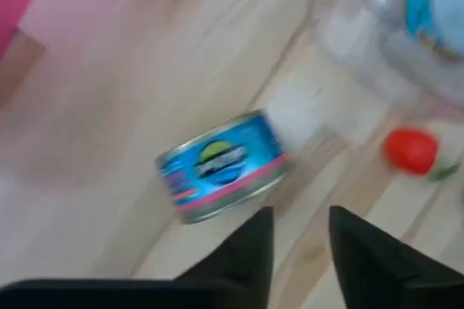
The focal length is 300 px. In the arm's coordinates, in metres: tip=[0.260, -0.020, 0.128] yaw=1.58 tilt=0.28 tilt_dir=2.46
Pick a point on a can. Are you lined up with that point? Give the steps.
Can: at (217, 170)
Spot straight below the gripper: (275, 183)
Offset right in the picture: about -0.032 m
Offset up in the picture: about 0.009 m
Picture right, in the arm's axes = (cos(yaw), sin(yaw)) = (cos(1.58), sin(1.58)) = (-0.009, 1.000)
Picture up, in the arm's axes = (-sin(yaw), cos(yaw)) = (-1.000, -0.009)
Move = offset right * picture right + offset up * picture up = -0.032 * (-0.009, 1.000) + 0.009 * (-1.000, -0.009) = (-0.009, -0.032) m
Goal = tip + move = (0.260, -0.020) + (-0.009, -0.032) = (0.251, -0.052) m
Distance to move = sqrt((-0.009)^2 + (-0.032)^2) = 0.033 m
Lined up (within 0.02 m)? 0.033 >= 0.02, so no
